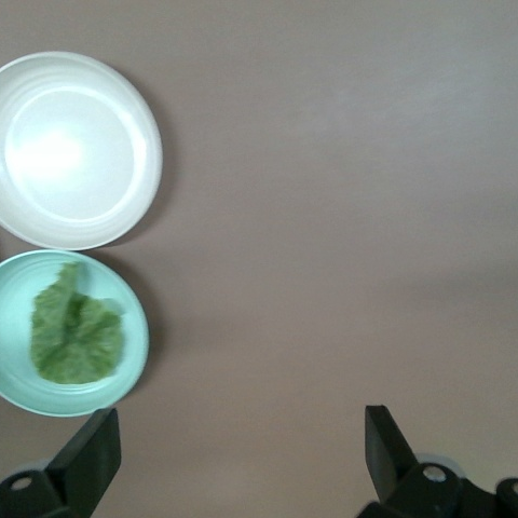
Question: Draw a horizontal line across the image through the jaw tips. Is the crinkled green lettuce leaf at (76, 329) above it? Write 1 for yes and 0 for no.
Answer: 1

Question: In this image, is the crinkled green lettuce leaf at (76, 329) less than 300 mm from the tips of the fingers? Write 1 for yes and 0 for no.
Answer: 0

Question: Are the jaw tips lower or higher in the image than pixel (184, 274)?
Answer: lower

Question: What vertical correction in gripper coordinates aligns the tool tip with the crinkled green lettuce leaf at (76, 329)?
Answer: down 54 mm

